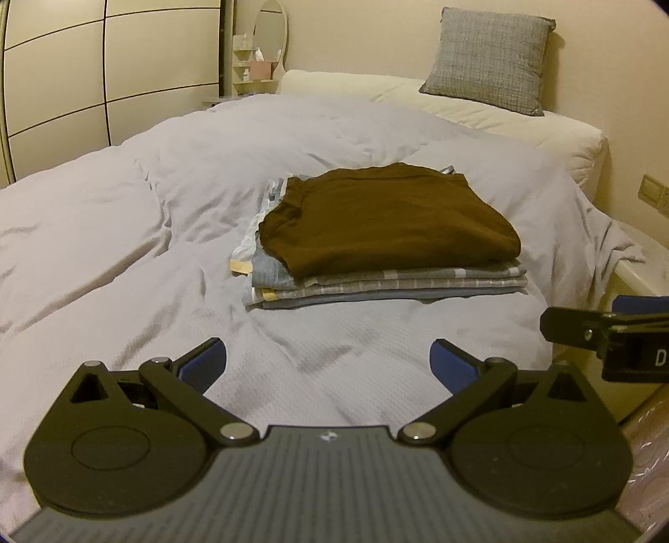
Q: Not the pixel distance, the real one: how far is the point at (258, 351) from the point at (74, 364)? Give it in cm.
A: Looks like 17.8 centimeters.
Q: I want to know how far the point at (307, 216) is from the camera. Give it in cm.
A: That's 38.1 centimeters.
Q: Which one is closer up, the point at (258, 351) or the point at (404, 133)?
A: It looks like the point at (258, 351) is nearer.
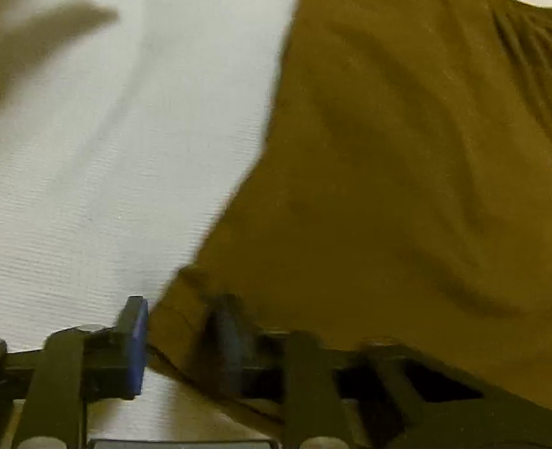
Q: Not the pixel distance, the real one: how far is the point at (507, 211) from the point at (111, 174)? Give it in cm.
A: Looks like 21.7 centimeters.
Q: I want to know how far the point at (507, 211) is from the camera. Give it in cm.
A: That's 25.7 centimeters.
Q: Which one is closer up, the point at (79, 41) or the point at (438, 126)?
A: It looks like the point at (79, 41) is nearer.
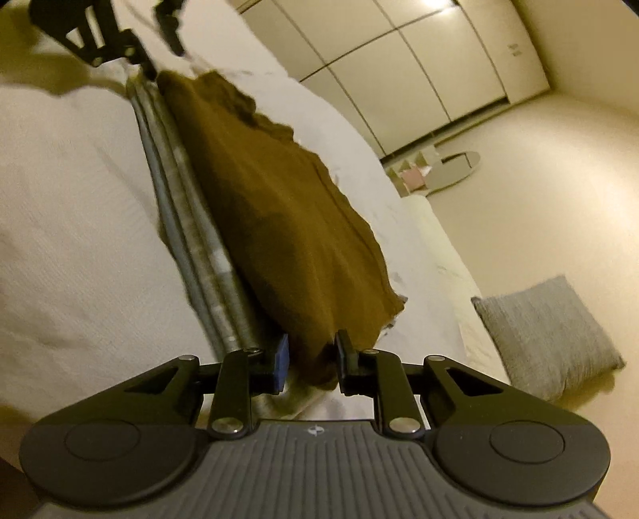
Q: Not the pixel distance, the real one: how far is the point at (145, 476) from the point at (82, 269)? Give it in cm.
A: Looks like 9.9 centimeters.
Q: I want to know how far the point at (314, 375) is from the camera. Give it in cm.
A: That's 14.7 centimeters.
Q: Which one is closer up, the point at (82, 269) or the point at (170, 100)?
A: It looks like the point at (82, 269) is nearer.
